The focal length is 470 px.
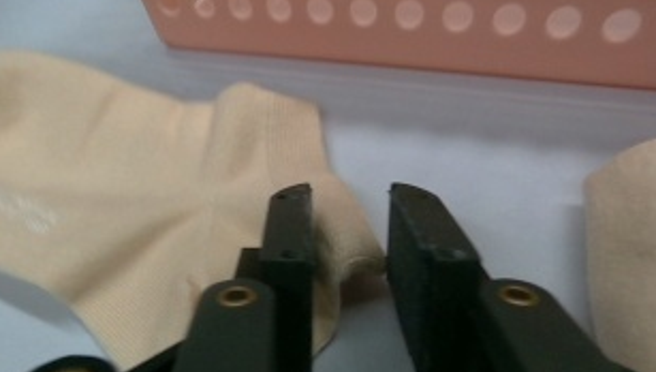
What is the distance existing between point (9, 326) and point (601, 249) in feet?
0.45

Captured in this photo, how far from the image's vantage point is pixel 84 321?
94mm

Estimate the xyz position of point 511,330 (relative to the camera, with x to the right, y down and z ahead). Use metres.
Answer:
(0.024, 0.019, 0.061)

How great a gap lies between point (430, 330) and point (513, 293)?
1.4cm

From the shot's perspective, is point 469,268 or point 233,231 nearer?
point 469,268

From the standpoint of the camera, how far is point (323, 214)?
0.326 ft

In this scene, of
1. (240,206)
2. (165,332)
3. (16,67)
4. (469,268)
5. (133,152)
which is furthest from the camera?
(16,67)

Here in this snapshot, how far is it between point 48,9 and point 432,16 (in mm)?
194

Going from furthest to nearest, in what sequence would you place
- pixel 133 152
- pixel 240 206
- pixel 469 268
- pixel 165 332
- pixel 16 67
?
pixel 16 67
pixel 133 152
pixel 240 206
pixel 165 332
pixel 469 268

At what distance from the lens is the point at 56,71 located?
16.5cm

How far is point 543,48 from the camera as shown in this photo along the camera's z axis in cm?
14.6

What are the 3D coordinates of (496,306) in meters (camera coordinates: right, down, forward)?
(0.024, 0.017, 0.066)

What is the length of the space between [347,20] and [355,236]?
89mm

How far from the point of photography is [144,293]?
9.7 cm

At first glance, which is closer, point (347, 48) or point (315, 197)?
point (315, 197)

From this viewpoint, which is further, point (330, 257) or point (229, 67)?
point (229, 67)

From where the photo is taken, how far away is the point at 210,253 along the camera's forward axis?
101 millimetres

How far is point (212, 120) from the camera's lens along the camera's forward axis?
0.14 meters

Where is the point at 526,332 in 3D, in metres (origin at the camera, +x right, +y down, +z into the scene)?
(0.026, 0.019, 0.061)

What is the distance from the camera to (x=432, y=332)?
73mm

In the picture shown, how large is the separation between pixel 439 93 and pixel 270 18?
0.06 metres

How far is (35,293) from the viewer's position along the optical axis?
105mm
